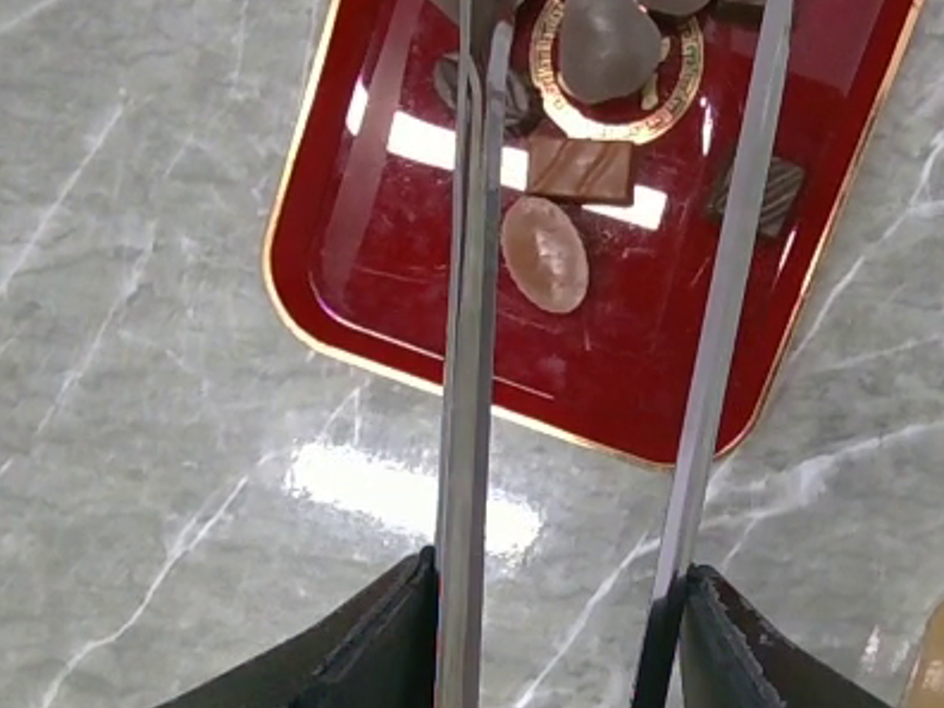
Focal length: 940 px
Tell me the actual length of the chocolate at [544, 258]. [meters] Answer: 0.04m
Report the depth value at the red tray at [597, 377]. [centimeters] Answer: 32cm
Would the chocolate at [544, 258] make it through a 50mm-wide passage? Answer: yes
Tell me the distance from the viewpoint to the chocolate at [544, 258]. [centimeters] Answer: 29cm
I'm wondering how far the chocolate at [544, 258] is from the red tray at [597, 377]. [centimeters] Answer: 5cm
